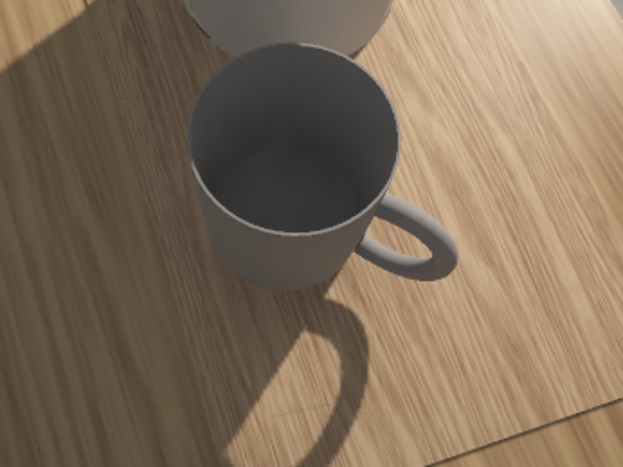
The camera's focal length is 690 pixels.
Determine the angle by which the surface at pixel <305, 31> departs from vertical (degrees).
1
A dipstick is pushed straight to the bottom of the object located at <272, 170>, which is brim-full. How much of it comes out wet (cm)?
8.5
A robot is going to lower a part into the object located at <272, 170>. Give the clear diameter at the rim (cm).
7.7
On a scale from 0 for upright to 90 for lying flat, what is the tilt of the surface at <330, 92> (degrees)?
1
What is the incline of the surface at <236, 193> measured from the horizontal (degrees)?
0
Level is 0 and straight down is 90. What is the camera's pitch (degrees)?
70
